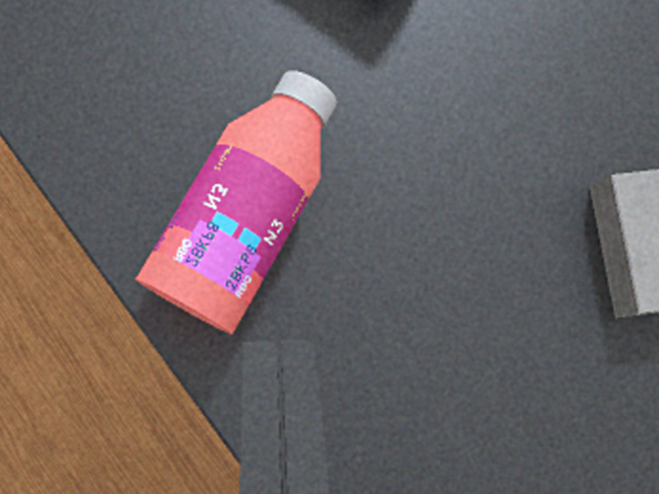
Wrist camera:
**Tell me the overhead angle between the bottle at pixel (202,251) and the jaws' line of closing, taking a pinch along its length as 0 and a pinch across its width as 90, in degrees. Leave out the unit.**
59

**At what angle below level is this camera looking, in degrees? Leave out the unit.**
77

